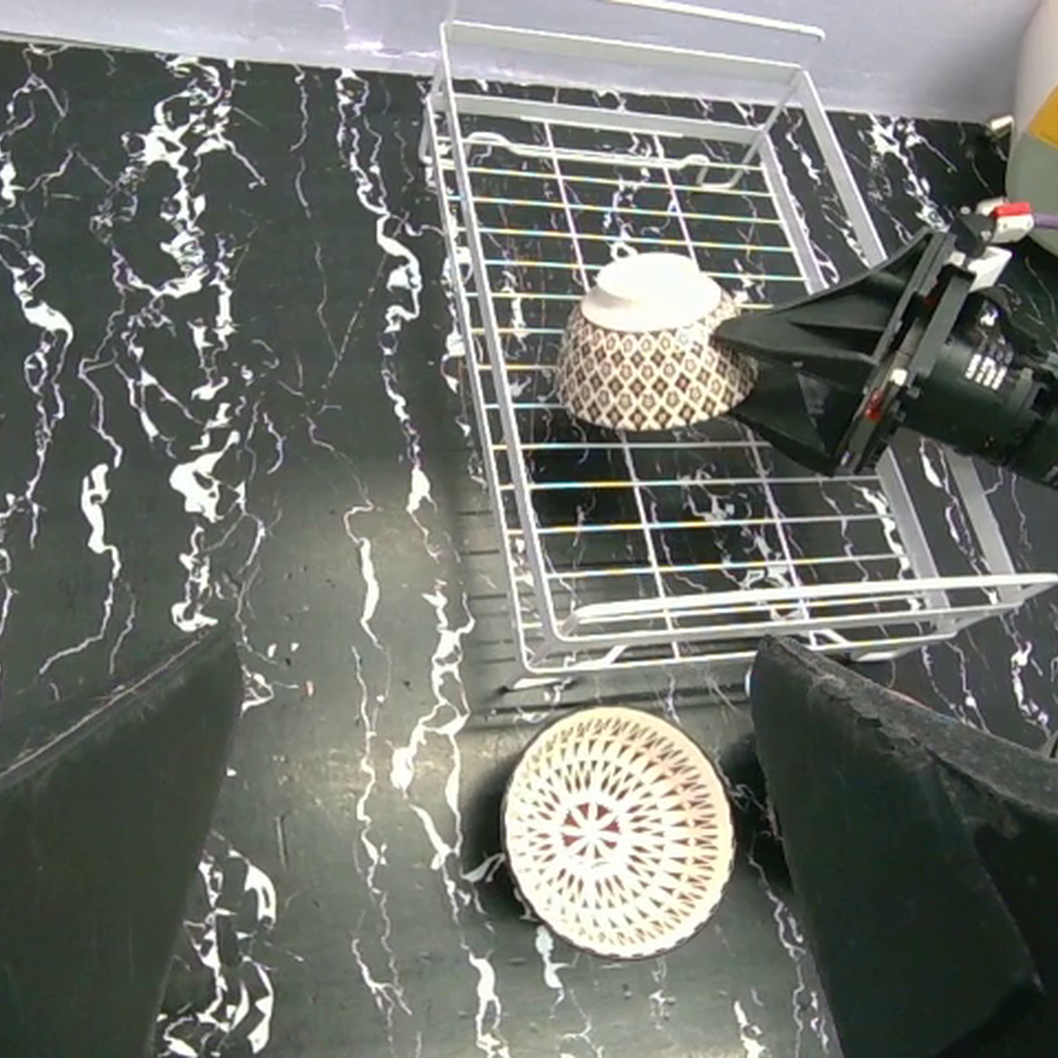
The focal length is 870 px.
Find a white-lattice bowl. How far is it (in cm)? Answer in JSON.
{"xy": [618, 827], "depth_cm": 44.5}
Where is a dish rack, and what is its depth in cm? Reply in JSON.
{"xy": [682, 545], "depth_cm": 54.1}
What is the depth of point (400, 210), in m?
0.600
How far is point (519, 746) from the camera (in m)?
0.465
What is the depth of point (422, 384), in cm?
54.5
